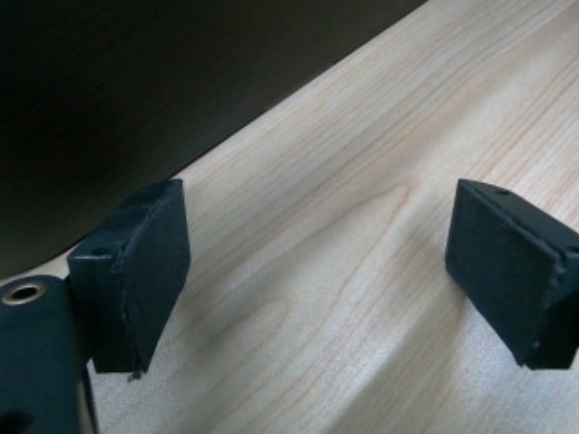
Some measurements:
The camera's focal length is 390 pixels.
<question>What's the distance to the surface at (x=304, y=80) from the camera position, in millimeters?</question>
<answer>Estimated at 126 mm.</answer>
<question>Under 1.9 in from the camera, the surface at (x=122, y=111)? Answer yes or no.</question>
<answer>no</answer>
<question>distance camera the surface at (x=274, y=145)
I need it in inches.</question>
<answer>It's 4.7 in away.</answer>
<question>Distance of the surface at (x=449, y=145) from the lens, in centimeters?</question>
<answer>I'd estimate 11.9 cm.</answer>
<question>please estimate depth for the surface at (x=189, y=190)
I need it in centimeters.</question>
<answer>It's about 11.1 cm away.</answer>
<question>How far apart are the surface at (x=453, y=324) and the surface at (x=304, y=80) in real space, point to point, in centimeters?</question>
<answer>Around 8.4 cm.</answer>
